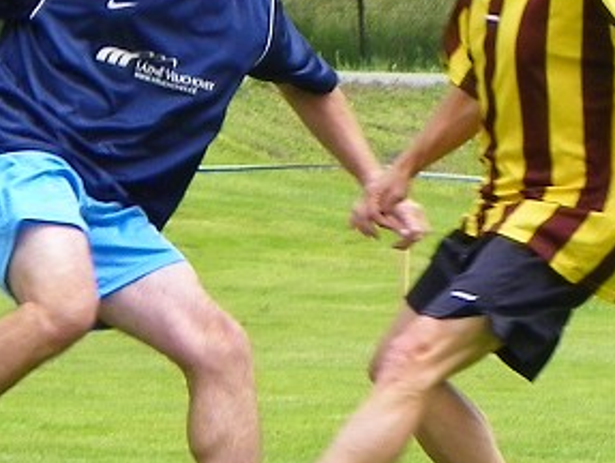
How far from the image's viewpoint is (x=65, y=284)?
1317 cm

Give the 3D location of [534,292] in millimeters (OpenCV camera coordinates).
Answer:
(502, 135, 13004)

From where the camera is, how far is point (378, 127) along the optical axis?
58530 mm

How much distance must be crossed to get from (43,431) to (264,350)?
32.0 ft

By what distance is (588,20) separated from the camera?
12.9m

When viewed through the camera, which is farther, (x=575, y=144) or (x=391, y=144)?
(x=391, y=144)

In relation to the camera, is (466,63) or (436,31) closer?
(466,63)

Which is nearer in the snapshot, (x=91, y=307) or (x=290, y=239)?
(x=91, y=307)

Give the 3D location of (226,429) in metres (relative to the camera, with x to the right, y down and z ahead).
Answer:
(-0.19, 0.46, 13.56)

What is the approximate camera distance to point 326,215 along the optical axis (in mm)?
53907

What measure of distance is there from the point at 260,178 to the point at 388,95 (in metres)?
5.48

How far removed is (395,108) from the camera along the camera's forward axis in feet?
198

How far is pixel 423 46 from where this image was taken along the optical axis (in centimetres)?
7218

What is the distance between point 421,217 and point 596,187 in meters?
1.09

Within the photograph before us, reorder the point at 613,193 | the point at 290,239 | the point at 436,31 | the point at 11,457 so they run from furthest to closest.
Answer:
the point at 436,31 > the point at 290,239 > the point at 11,457 > the point at 613,193

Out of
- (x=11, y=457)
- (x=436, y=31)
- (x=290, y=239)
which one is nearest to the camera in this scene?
(x=11, y=457)

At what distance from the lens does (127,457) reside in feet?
71.9

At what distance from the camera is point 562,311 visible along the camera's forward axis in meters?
13.2

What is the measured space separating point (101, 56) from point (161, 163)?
313 millimetres

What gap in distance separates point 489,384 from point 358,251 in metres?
22.0

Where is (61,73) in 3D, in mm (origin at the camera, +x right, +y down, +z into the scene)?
(-576, -368, 13763)

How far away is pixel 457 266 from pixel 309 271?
3440 cm

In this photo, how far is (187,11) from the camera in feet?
45.5
